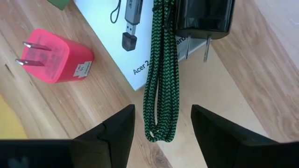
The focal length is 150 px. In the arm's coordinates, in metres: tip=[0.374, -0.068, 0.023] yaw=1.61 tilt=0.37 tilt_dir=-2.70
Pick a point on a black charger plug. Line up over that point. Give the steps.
Black charger plug: at (205, 17)
Going straight down, the gripper lands at: (164, 111)
Error right in the image ~ 0.024 m
Error up in the image ~ 0.057 m
Image right, in the arm's axes = (cos(yaw), sin(yaw)) = (cos(1.61), sin(1.61)) = (-0.039, 0.999)
Image up, in the arm's axes = (-sin(yaw), cos(yaw)) = (-0.999, -0.039)
Move = error right * image right + error up * image up = 0.024 * (-0.039, 0.999) + 0.057 * (-0.999, -0.039) = (-0.058, 0.022) m
Target = tip + move = (0.374, -0.068) + (-0.058, 0.022) = (0.316, -0.046) m
Length of the move = sqrt((-0.058)**2 + 0.022**2) = 0.062 m
Lined up already (within 0.02 m)? 0.062 >= 0.02, so no
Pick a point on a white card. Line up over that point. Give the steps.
White card: at (117, 51)
Going straight down, the gripper lands at: (164, 111)
Error right in the image ~ -0.039 m
Error up in the image ~ 0.047 m
Image right, in the arm's axes = (cos(yaw), sin(yaw)) = (cos(1.61), sin(1.61)) = (-0.039, 0.999)
Image up, in the arm's axes = (-sin(yaw), cos(yaw)) = (-0.999, -0.039)
Move = error right * image right + error up * image up = -0.039 * (-0.039, 0.999) + 0.047 * (-0.999, -0.039) = (-0.045, -0.041) m
Target = tip + move = (0.374, -0.068) + (-0.045, -0.041) = (0.329, -0.109) m
Length of the move = sqrt((-0.045)**2 + (-0.041)**2) = 0.061 m
Lined up already (within 0.02 m)? 0.061 >= 0.02, so no
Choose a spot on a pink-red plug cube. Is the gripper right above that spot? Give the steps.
Pink-red plug cube: at (55, 55)
Going straight down, the gripper lands at: (164, 111)
Error right in the image ~ -0.076 m
Error up in the image ~ 0.040 m
Image right, in the arm's axes = (cos(yaw), sin(yaw)) = (cos(1.61), sin(1.61)) = (-0.039, 0.999)
Image up, in the arm's axes = (-sin(yaw), cos(yaw)) = (-0.999, -0.039)
Move = error right * image right + error up * image up = -0.076 * (-0.039, 0.999) + 0.040 * (-0.999, -0.039) = (-0.037, -0.077) m
Target = tip + move = (0.374, -0.068) + (-0.037, -0.077) = (0.337, -0.145) m
Length of the move = sqrt((-0.037)**2 + (-0.077)**2) = 0.085 m
Lined up (within 0.02 m)? 0.085 >= 0.02, so no
